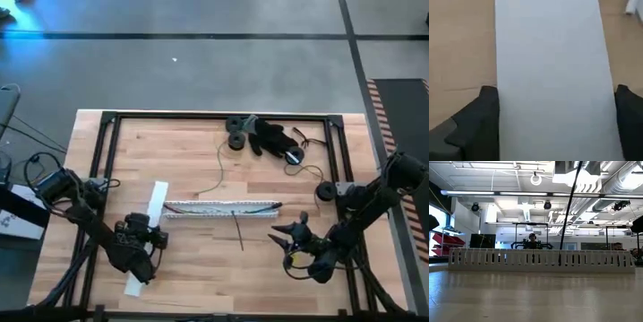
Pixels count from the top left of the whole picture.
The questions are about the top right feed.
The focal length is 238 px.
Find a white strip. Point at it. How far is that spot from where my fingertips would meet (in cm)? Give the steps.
Where the fingertips would meet: pixel (555, 98), depth ≈ 11.0 cm
White strip: pixel (551, 55), depth ≈ 10.0 cm
Ahead = object depth - fingertip depth = 10.0 - 11.0 = -1.0 cm
Right of the fingertips ≈ -0.3 cm
Down from the fingertips ≈ -2.0 cm
Distance = √(ahead² + right² + down²) = √((-1.0)² + (-0.3)² + (-2.0)²) = 2.3 cm
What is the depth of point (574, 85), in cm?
9.6
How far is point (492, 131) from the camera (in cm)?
8.4
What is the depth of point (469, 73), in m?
0.102
